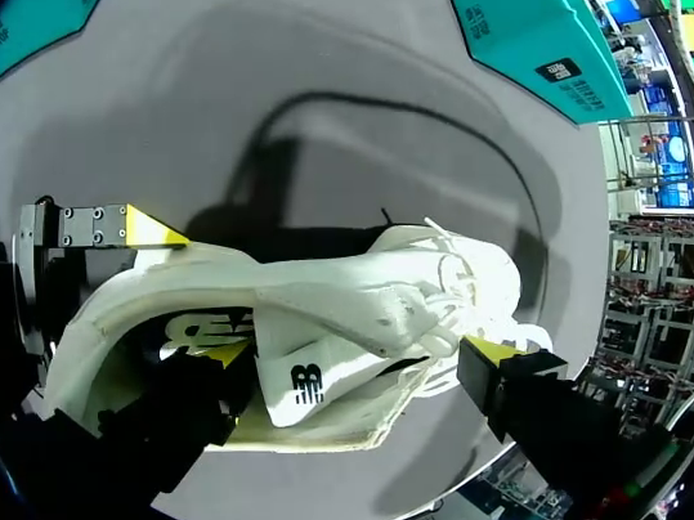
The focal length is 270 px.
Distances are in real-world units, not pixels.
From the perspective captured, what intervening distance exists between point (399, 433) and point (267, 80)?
1.075 ft

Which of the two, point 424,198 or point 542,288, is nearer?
point 424,198

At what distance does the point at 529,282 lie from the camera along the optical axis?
291mm

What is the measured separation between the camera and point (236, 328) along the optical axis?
126mm

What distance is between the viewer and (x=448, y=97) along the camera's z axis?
21.3cm

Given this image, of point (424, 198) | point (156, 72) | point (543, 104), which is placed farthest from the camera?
point (543, 104)

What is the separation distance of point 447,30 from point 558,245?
334 millimetres

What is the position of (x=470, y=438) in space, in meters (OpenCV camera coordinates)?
(0.164, 0.250, 0.289)

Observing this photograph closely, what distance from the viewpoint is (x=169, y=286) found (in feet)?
0.300

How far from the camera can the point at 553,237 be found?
1.018 ft

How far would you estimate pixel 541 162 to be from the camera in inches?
11.26

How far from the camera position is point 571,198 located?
1.102 feet

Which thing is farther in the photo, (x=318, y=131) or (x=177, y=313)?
(x=318, y=131)

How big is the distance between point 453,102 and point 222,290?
251 millimetres

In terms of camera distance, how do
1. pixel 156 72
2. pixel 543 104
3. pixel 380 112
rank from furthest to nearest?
pixel 543 104
pixel 380 112
pixel 156 72

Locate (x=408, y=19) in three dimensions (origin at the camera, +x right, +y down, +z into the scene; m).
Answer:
(0.058, -0.238, 0.188)

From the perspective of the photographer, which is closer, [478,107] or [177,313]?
[177,313]

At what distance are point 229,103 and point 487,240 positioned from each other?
255 mm

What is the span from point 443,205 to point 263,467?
28.2 centimetres

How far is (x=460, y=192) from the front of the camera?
22.7 cm

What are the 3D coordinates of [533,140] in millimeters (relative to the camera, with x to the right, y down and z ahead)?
(248, -156, 275)

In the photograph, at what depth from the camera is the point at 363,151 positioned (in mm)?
187

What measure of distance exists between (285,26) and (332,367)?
0.756ft
